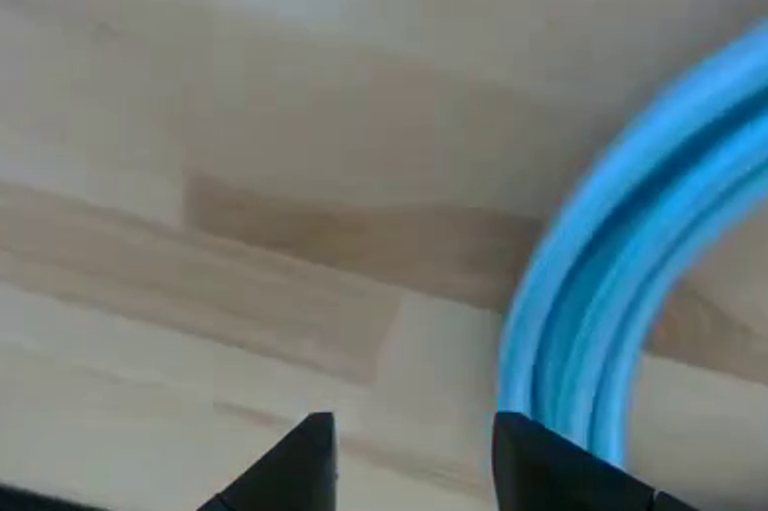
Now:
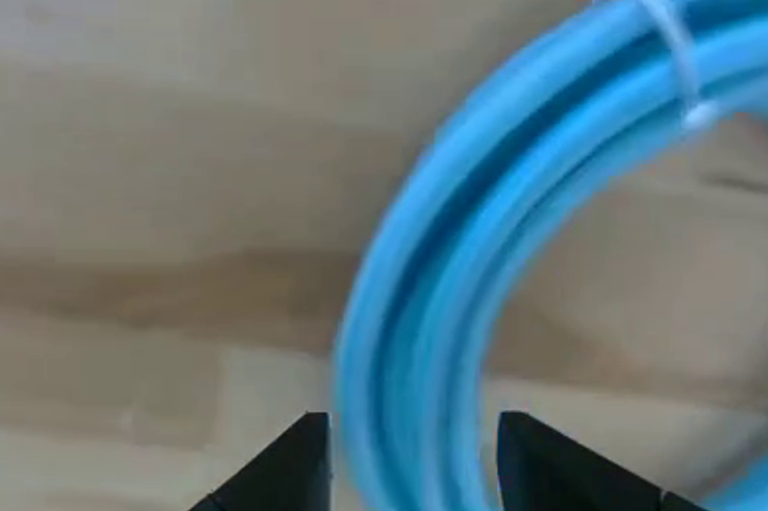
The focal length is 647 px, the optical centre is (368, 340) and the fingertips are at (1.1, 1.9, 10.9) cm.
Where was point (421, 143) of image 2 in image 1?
[618, 126]
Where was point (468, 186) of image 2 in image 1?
[659, 170]
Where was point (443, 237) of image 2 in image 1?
[628, 214]
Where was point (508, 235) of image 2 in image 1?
[690, 221]
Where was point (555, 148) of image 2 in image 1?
[752, 142]
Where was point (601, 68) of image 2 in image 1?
out of view
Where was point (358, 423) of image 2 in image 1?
[518, 381]
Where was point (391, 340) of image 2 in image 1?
[563, 304]
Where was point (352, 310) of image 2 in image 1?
[530, 276]
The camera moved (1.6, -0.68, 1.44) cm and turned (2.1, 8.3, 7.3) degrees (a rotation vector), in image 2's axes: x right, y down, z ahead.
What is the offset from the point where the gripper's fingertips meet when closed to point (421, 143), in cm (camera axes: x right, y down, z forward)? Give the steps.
Match in image 1: (618, 126)
Lens distortion: small
With the camera's turn undone = (618, 126) rotated by (-2.1, -8.3, -7.3) degrees = (488, 137)
Parallax in x = 488 - 421 = 67 px
Pixels from centre = 488 - 368 = 120 px
Depth = (focal length * move right - pixels from centre * move ahead) / parallax = (647 * 1.6 - 120 * 1.44) / 67 = (1035.2 - 172.8) / 67 = 862.4 / 67 = 12.9 cm
Right of the camera = (x - centre x) * depth / focal length = (421 - 368) * 12.9 / 647 = 1.1 cm
Down from the camera = (y - centre y) * depth / focal length = (143 - 340) * 12.9 / 647 = -3.9 cm
Offset = (right, down, depth) - fingertips = (1.1, -3.9, 12.9) - (1.1, 1.9, 10.9) = (0.0, -5.8, 2.0) cm
Would the fingertips close on that exact spot? no
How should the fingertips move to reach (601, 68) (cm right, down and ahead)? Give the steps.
Match in image 1: out of view, so can't triangulate
Depth ~ 10.4 cm
Right of the camera = (x - centre x) * depth / focal length = (601 - 368) * 10.4 / 647 = 3.7 cm
Down from the camera = (y - centre y) * depth / focal length = (68 - 340) * 10.4 / 647 = -4.4 cm
Offset = (right, down, depth) - fingertips = (3.7, -4.4, 10.4) - (1.1, 1.9, 10.9) = (2.6, -6.3, -0.5) cm
Would the fingertips close on that exact spot? no
